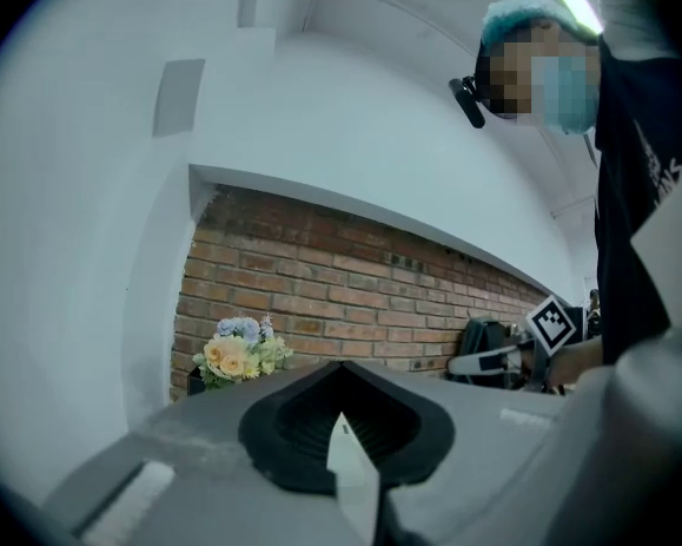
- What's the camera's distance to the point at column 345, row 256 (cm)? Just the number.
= 62.3
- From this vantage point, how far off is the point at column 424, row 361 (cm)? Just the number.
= 65.4
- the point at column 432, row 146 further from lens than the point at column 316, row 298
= yes
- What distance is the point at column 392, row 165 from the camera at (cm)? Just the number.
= 56.1
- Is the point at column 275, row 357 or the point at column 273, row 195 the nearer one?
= point at column 275, row 357
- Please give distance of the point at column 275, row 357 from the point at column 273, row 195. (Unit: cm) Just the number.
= 52.0
